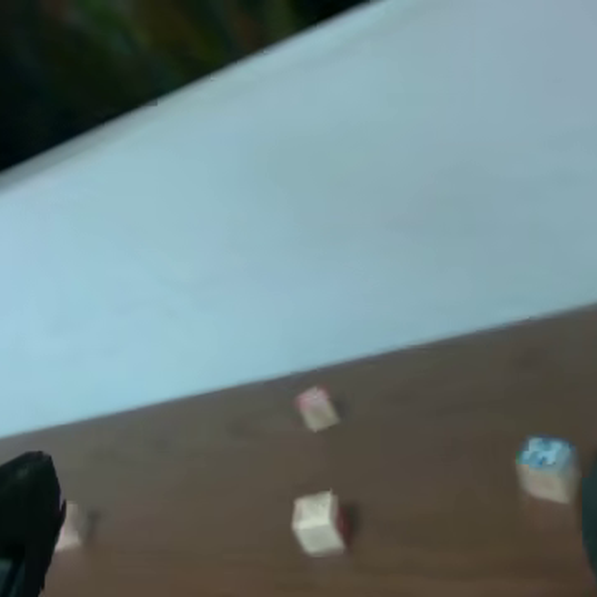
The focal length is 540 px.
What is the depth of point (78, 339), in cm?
80.5
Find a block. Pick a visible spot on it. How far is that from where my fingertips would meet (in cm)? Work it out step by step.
Where the fingertips would meet: at (310, 493), depth ≈ 9.5 cm
Block: at (546, 461), depth ≈ 36.7 cm
Forward = object depth - fingertip depth = 36.7 - 9.5 = 27.2 cm
Right of the fingertips ≈ 16.1 cm
Down from the fingertips ≈ 7.9 cm
Straight-line distance = √(forward² + right² + down²) = √(27.2² + 16.1² + 7.9²) = 32.6 cm
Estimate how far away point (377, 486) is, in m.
0.451
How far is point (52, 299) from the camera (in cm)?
78.7
